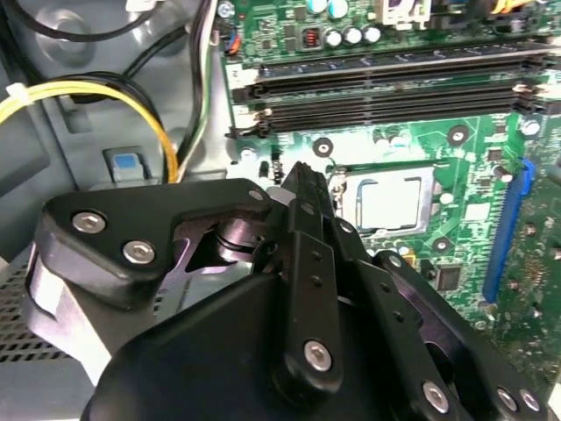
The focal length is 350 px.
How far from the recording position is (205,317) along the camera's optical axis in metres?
0.07

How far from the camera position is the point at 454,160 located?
20.1 cm

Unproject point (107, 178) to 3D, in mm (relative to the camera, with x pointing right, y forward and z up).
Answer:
(-110, 220, 19)

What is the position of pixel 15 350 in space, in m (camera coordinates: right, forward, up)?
(-0.082, 0.107, -0.044)

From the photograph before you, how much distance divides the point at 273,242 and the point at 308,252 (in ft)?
0.07

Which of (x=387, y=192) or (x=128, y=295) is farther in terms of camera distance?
(x=387, y=192)

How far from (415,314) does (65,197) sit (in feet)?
0.32

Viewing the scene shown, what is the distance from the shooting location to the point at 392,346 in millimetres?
74

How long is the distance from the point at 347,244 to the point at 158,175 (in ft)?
0.48

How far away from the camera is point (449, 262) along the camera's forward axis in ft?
0.78

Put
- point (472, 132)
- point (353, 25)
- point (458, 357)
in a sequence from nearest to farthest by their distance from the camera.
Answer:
point (458, 357) → point (353, 25) → point (472, 132)

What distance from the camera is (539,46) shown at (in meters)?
0.15

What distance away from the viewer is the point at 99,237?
69 millimetres

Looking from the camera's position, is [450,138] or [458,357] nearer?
[458,357]

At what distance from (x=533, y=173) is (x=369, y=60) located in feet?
0.37

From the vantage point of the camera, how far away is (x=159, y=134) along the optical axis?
157 millimetres

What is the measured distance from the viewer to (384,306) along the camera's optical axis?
8.6 centimetres

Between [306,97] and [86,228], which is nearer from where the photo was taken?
[86,228]

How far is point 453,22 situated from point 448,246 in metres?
0.14

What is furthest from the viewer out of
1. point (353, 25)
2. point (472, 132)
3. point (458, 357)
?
point (472, 132)

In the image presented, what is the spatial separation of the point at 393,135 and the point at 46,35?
193 mm

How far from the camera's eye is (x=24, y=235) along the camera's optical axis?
7.25 inches

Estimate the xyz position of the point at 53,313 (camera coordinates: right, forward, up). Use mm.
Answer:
(-49, 74, -23)
